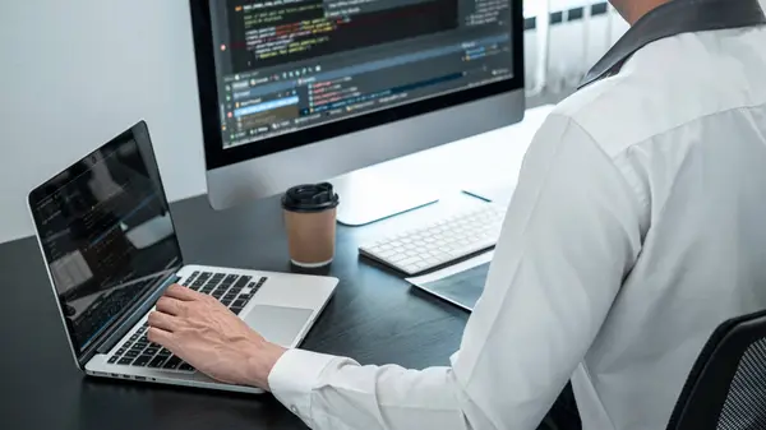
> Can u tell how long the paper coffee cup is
0.11 m
